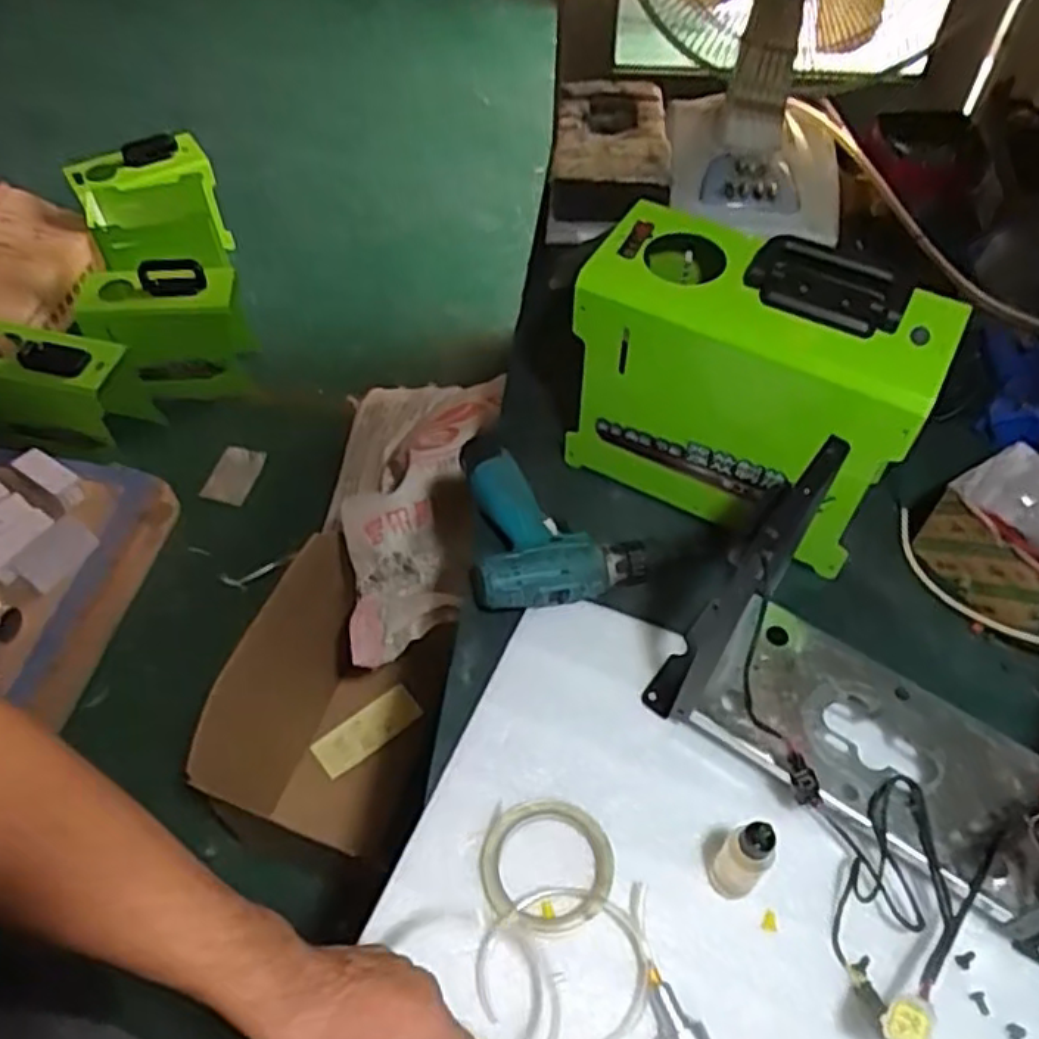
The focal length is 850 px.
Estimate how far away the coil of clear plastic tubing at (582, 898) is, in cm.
66.7
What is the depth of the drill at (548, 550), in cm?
83.9
